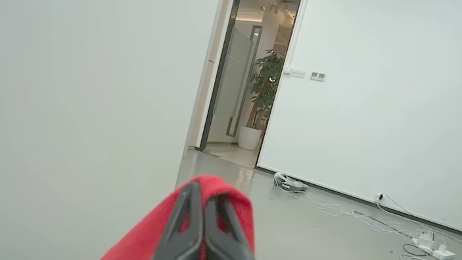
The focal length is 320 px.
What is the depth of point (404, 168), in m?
3.45
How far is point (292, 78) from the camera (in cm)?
384.9
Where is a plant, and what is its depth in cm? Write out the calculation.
Location: (267, 77)
Edge pixels: (254, 128), (273, 50)
Apparent span = √((273 - 254)² + (128 - 50)²) = 80 px
True span ≈ 113.7 cm
Distance = focal length × true span / apparent span = 320 × 113.7 / 80 = 454.8 cm
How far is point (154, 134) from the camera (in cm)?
98.4
